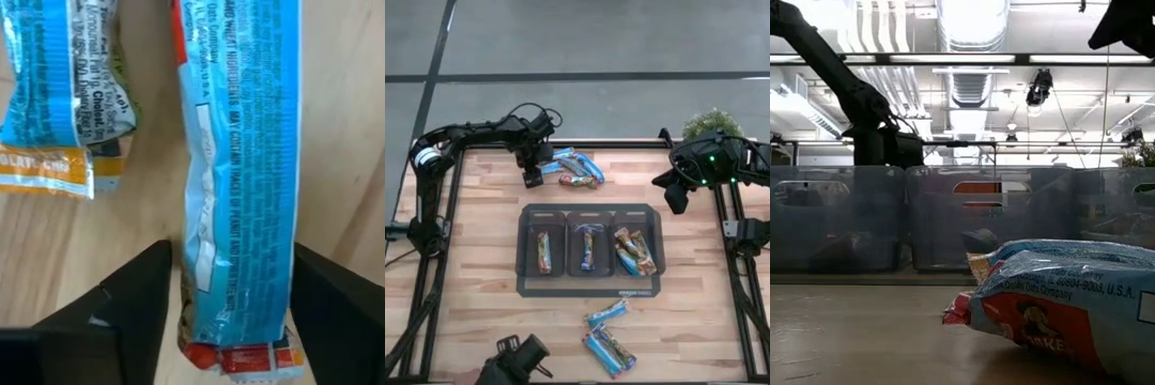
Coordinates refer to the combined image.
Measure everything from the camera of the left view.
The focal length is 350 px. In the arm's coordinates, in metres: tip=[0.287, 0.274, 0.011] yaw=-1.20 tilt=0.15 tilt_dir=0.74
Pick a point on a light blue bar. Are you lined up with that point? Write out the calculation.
Light blue bar: at (241, 170)
Where the gripper would land: (227, 256)
Offset right in the image ≈ 0.002 m
Offset up in the image ≈ 0.030 m
Image right, in the arm's axes = (cos(yaw), sin(yaw)) = (cos(-1.20), sin(-1.20)) = (0.362, -0.932)
Image up, in the arm's axes = (-sin(yaw), cos(yaw)) = (0.932, 0.362)
Move = offset right × image right + offset up × image up = 0.002 × (0.362, -0.932) + 0.030 × (0.932, 0.362) = (0.029, 0.009) m
New position = tip + move = (0.287, 0.274) + (0.029, 0.009) = (0.316, 0.283) m
Distance to move = √(0.029² + 0.009²) = 0.030 m
Lined up (within 0.02 m)? 0.030 ≥ 0.02, so no
